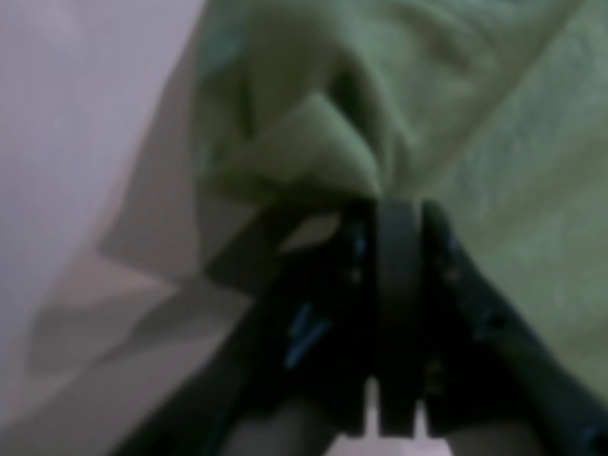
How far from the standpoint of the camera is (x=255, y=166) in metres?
0.124

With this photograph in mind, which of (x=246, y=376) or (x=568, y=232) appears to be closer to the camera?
(x=246, y=376)

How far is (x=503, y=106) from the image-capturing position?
0.153m

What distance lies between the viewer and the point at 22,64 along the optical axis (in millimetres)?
126

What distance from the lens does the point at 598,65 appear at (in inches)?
6.52

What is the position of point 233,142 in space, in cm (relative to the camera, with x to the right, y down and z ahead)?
(-1.5, -1.9, 13.2)

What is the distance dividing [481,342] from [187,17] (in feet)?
0.342

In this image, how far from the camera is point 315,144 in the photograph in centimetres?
11.8

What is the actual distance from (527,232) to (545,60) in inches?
2.12

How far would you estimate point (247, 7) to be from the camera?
0.141 m

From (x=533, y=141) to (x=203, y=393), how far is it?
12.2 centimetres

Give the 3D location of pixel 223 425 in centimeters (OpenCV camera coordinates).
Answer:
(-0.9, 2.3, 6.5)

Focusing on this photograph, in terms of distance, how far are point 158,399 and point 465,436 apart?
66mm

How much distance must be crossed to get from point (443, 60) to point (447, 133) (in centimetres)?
2.0

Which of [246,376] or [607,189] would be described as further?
[607,189]

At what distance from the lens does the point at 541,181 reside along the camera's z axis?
0.496 ft

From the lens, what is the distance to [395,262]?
0.099 meters

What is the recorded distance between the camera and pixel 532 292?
5.67 inches

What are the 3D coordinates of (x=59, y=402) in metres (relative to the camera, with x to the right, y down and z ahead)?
(-0.048, 0.035, 0.116)

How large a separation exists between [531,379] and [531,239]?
9.0 cm

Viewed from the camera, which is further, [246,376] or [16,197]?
[16,197]
